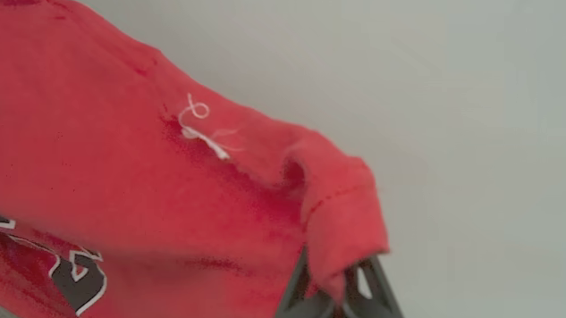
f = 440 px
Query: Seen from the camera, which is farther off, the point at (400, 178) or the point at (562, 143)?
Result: The point at (400, 178)
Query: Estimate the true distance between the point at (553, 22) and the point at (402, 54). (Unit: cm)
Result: About 8.1 cm
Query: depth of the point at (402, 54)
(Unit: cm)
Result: About 26.1 cm
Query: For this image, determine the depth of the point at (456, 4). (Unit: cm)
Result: About 25.2 cm
